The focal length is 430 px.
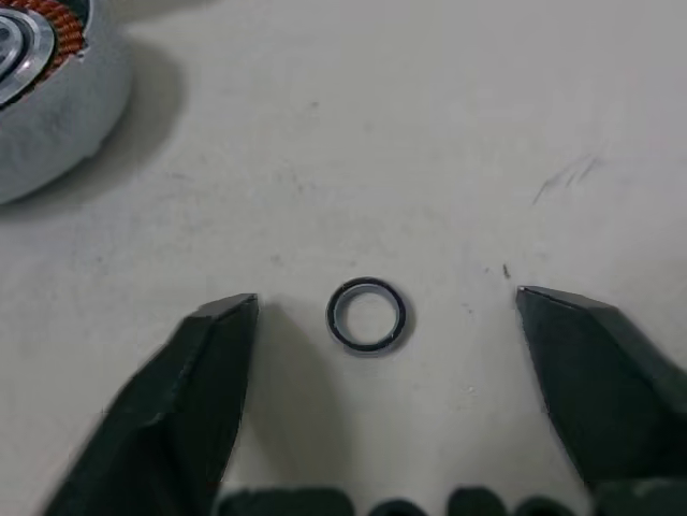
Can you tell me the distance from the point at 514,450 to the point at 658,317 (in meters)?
0.049

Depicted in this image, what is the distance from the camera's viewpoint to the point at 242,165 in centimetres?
13.2

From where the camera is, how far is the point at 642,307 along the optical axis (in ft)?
0.336

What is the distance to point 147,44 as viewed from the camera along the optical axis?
16.2 centimetres

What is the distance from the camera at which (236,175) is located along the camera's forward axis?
0.130 m

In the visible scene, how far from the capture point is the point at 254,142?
0.446ft

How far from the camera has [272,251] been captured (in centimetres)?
11.7

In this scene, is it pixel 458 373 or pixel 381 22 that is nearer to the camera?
pixel 458 373

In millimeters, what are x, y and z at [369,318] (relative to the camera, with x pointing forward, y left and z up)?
(106, -7, -15)

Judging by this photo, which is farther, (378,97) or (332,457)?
(378,97)

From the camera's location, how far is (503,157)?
0.126 meters

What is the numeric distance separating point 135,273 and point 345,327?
0.061m

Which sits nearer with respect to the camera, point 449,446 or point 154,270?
point 449,446

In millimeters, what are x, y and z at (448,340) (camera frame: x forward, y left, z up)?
(103, -26, -20)

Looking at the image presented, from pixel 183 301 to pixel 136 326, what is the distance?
0.044 ft

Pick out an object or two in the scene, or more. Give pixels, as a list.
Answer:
- tiny thin ring (367, 314)

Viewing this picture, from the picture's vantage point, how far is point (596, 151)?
0.125 m

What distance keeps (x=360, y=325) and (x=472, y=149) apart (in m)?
0.065
